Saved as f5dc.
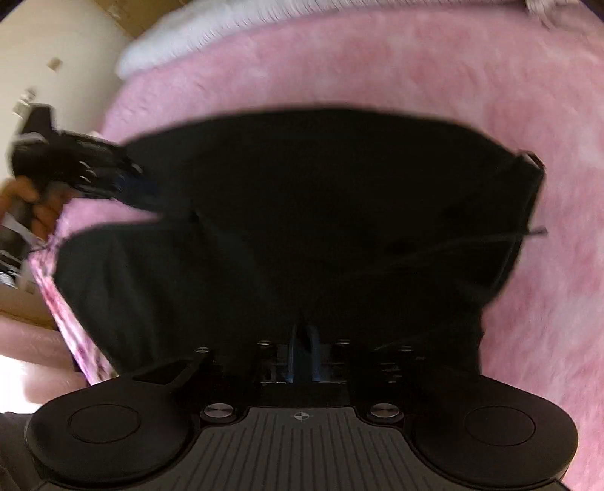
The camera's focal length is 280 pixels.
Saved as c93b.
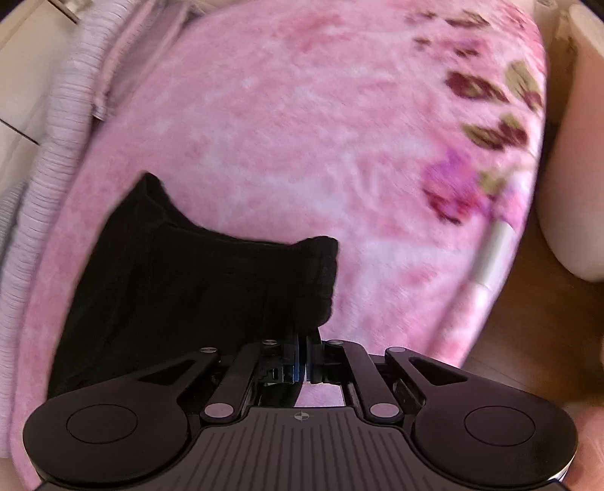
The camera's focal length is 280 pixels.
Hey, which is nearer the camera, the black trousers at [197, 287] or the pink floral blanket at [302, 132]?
The closer one is the black trousers.
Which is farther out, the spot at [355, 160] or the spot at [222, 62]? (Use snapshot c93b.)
Farther: the spot at [222, 62]
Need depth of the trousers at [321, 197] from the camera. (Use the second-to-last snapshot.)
The depth is 0.241 m.
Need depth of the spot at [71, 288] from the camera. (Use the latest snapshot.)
0.390 m or so.
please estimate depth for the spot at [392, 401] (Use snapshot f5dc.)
About 0.061 m from the camera.
